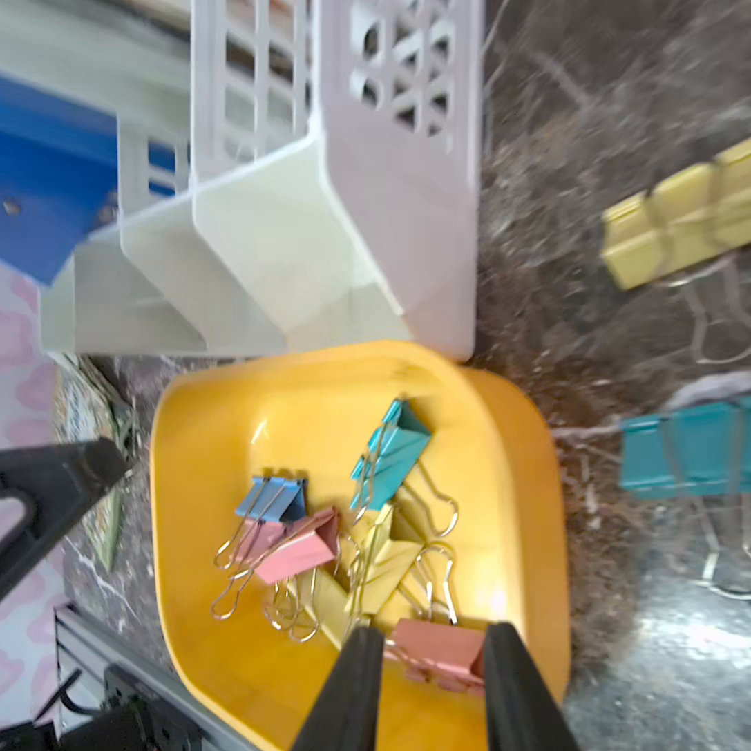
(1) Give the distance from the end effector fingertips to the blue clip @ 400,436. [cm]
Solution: 13.2
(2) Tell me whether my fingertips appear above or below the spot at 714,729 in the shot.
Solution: above
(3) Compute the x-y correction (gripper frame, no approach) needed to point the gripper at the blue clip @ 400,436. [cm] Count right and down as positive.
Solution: (-1.4, 3.1)
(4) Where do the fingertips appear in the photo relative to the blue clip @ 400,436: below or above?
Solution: below
